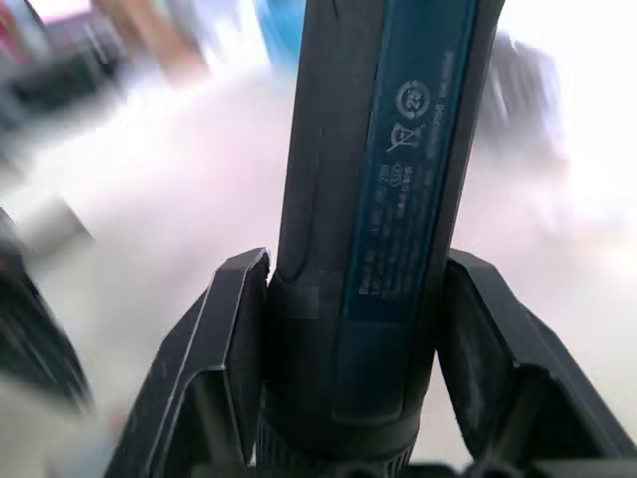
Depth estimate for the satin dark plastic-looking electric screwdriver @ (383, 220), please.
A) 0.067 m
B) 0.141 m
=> A
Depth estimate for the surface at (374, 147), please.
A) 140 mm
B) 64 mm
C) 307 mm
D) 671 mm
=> B
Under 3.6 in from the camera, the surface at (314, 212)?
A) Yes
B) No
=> A
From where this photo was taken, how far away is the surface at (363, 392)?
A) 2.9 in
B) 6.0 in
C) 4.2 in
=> A
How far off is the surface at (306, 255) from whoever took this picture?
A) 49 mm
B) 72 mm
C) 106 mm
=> B
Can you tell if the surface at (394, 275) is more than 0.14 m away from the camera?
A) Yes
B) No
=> B
